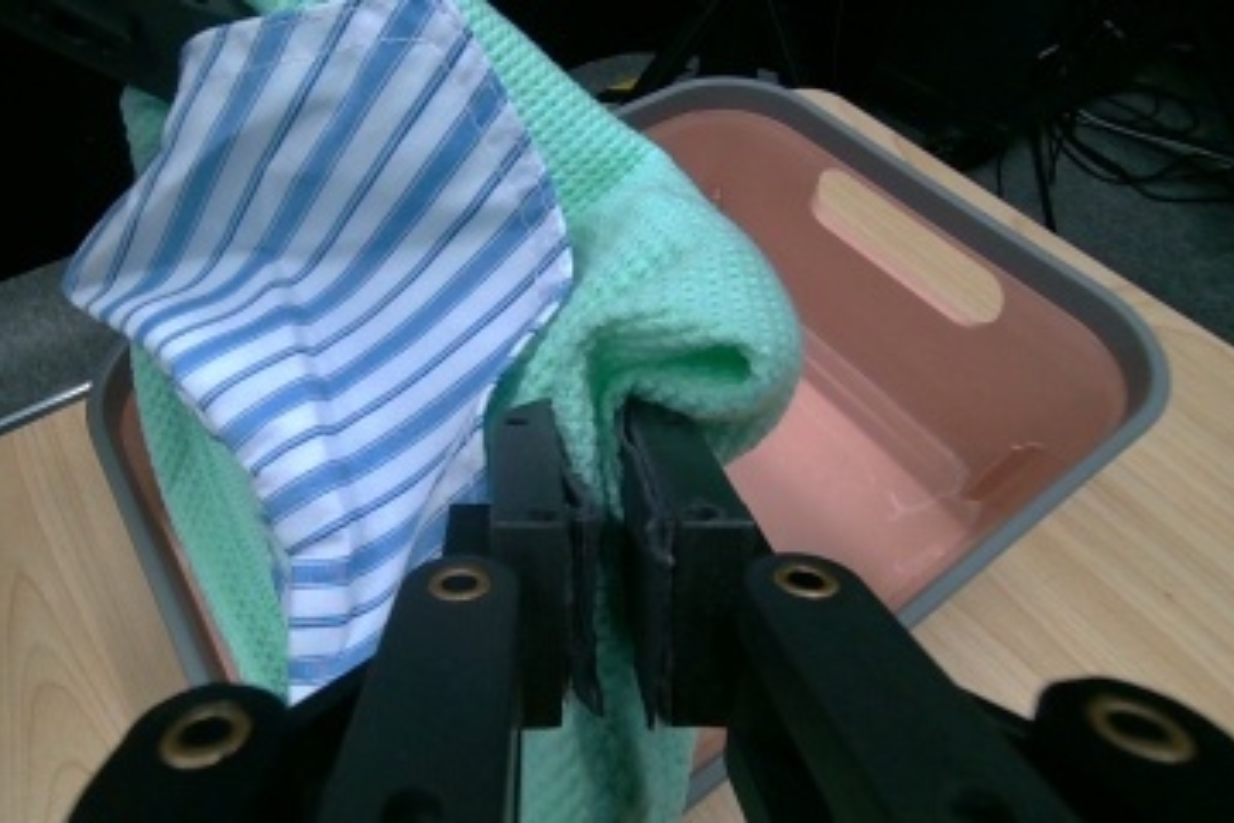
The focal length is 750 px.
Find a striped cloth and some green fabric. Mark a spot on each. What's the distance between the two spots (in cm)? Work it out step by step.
Striped cloth: at (323, 258), depth ≈ 12.5 cm
Green fabric: at (670, 330), depth ≈ 9.4 cm
Gap across the image ≈ 5.4 cm
Depth gap = 12.5 - 9.4 = 3.1 cm
Total distance = sqrt(gap across the image^2 + depth gap^2) = sqrt(5.4^2 + 3.1^2) = 6.2 cm
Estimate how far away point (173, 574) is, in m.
0.18
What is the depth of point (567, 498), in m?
0.09
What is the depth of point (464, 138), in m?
0.11
